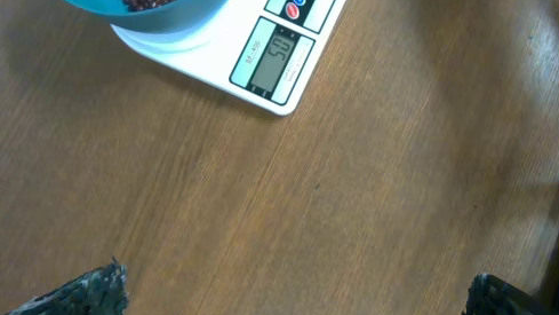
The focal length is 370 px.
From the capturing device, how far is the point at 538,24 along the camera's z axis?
324 mm

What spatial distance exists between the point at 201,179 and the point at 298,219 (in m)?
0.095

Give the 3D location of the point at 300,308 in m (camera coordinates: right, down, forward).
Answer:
(0.018, 0.127, 0.311)

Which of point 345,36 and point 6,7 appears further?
point 6,7

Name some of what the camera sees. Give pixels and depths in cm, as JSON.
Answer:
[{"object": "display", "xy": [274, 58], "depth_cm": 33.2}]

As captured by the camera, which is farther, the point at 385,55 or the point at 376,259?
the point at 385,55

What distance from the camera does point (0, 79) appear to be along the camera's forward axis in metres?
0.388

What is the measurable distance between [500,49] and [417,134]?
4.34 inches

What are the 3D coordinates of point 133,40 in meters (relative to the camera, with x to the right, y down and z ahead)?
(-0.131, -0.105, 0.341)

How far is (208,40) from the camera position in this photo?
33.3cm

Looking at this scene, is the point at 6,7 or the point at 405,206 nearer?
the point at 405,206

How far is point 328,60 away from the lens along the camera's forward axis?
345 millimetres

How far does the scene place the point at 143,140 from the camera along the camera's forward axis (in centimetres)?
35.6

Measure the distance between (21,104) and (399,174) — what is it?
37.1 cm

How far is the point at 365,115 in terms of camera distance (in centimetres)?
33.1

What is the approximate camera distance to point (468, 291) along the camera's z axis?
0.295 metres

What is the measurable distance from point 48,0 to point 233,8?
210mm

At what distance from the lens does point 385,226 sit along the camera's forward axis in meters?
0.313
